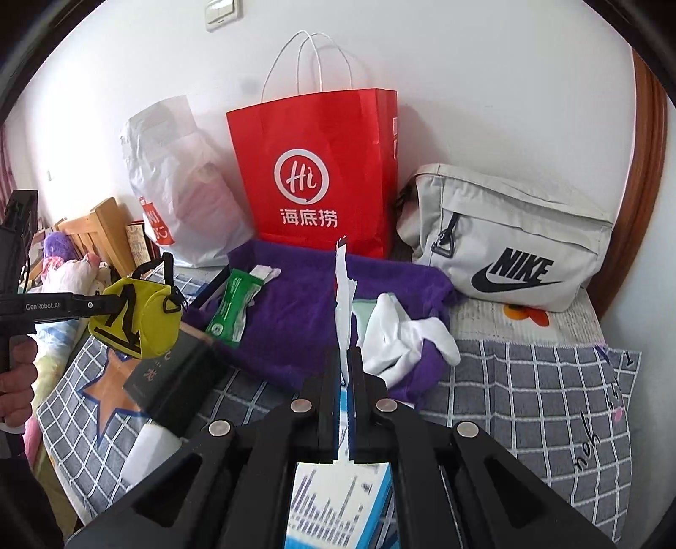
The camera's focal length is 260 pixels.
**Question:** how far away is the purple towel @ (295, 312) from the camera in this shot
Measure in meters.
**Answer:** Maybe 0.36 meters.

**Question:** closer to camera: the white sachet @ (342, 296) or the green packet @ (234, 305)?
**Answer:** The nearer one is the white sachet.

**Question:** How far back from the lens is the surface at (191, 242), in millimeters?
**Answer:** Estimated at 397 millimeters.

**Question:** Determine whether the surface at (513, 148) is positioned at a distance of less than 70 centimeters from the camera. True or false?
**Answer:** True

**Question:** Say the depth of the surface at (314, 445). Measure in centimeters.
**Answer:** Its depth is about 7 centimeters.

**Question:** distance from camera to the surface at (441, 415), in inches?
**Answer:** The surface at (441, 415) sits about 9 inches away.

